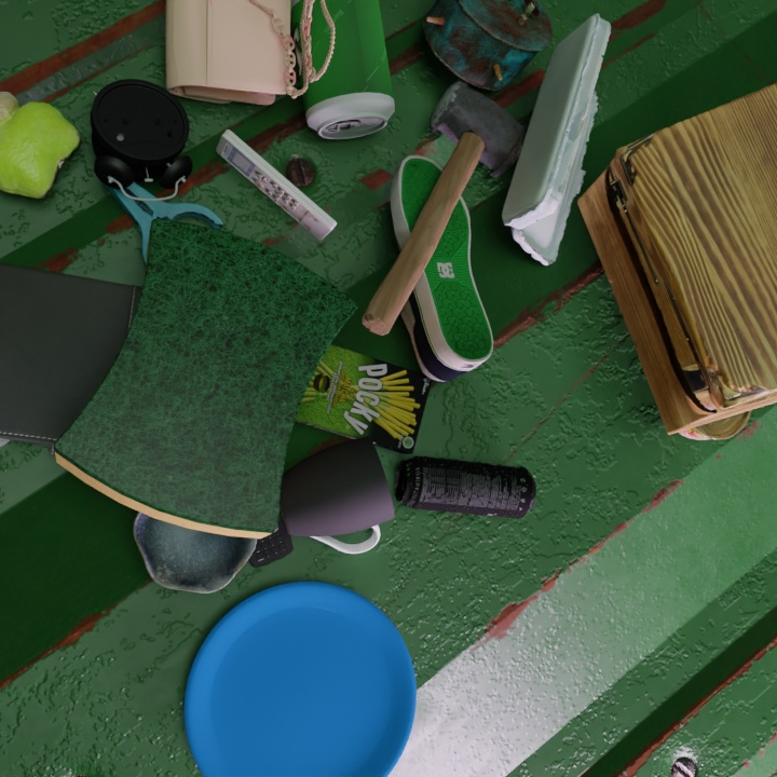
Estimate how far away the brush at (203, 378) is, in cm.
87.5
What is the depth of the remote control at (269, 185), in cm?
96.0
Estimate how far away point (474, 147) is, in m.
0.92
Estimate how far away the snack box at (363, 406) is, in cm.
97.9
